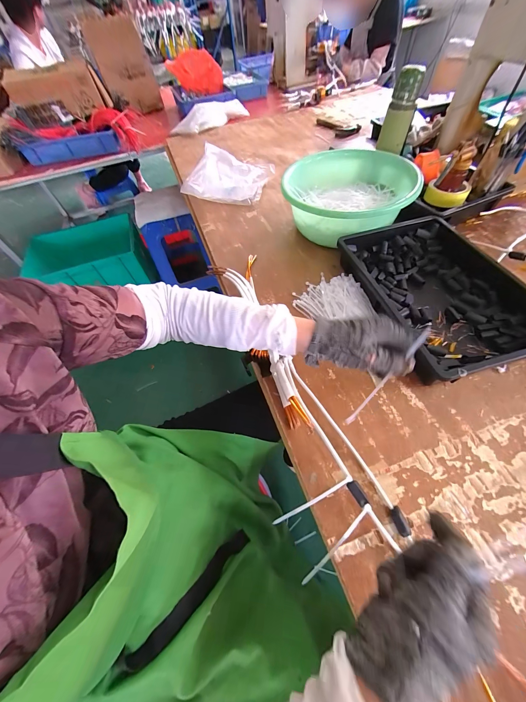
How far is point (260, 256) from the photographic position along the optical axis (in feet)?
2.076

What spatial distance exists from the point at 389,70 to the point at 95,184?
2311 millimetres

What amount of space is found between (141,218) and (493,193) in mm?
1275

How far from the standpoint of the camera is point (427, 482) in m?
0.337

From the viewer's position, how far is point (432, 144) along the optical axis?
0.796 m

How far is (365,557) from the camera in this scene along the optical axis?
300 mm

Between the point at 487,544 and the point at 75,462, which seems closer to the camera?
the point at 75,462

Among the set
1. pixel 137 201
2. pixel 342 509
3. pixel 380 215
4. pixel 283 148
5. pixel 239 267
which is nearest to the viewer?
pixel 342 509

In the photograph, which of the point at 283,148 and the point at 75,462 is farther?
the point at 283,148

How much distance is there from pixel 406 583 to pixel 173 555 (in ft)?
1.018

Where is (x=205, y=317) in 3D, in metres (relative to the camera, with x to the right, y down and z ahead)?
(-0.075, -0.044, 0.324)

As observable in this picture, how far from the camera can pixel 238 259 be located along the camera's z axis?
616mm

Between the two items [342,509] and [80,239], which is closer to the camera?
[342,509]

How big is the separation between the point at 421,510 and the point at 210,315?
37.2cm

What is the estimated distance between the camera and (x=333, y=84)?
125.3cm

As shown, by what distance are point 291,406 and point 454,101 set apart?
40.15 inches

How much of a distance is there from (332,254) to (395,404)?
0.393 meters

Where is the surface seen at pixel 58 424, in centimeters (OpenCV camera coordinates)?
(-18.6, 6.7, 22.5)

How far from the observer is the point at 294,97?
119.3 centimetres

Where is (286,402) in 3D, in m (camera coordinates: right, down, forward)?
(0.038, 0.083, 0.401)

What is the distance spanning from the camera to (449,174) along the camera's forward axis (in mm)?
593

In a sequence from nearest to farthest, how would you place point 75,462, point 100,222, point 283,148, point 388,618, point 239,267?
point 388,618, point 75,462, point 239,267, point 283,148, point 100,222

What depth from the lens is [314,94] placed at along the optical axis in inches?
47.59
